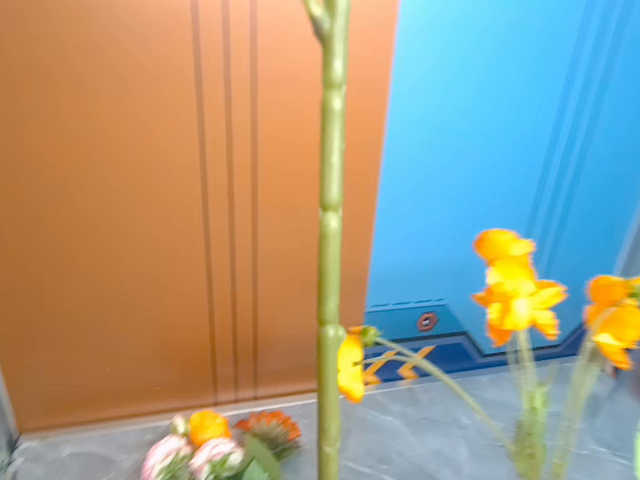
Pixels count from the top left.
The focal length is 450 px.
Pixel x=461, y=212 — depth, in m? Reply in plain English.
In this image, the depth of pixel x=461, y=212 is roughly 0.801 m.
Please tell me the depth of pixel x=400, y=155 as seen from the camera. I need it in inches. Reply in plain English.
The camera sees pixel x=400, y=155 at a depth of 28.7 in.
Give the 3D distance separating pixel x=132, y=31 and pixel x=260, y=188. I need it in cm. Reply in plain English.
A string stretched from pixel x=132, y=31 to pixel x=260, y=188 would measure 24.4 cm.
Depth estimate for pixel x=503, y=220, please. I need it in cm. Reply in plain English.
The distance from the camera to pixel x=503, y=220 is 83.3 cm.
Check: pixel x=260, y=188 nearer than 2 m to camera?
Yes.
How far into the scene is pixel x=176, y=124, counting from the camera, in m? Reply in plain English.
In this image, the depth of pixel x=176, y=124 is roughly 0.625 m.
